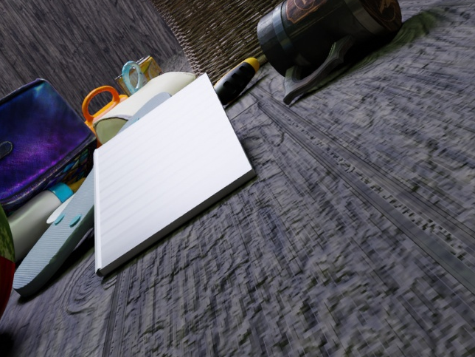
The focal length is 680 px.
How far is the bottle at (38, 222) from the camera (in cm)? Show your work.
Opposite edges: (82, 178), (16, 262)
True span ≈ 13.3 cm
Span in pixels = √((82 − 16)² + (262 − 178)²) = 107 px
Depth = focal length × true span ÷ span in pixels = 680 × 13.3 ÷ 107 = 84.5 cm
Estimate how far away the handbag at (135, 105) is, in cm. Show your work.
Opposite edges: (97, 138), (191, 73)
True span ≈ 14.8 cm
Span in pixels = √((191 − 97)² + (138 − 73)²) = 114 px
Depth = focal length × true span ÷ span in pixels = 680 × 14.8 ÷ 114 = 88.3 cm
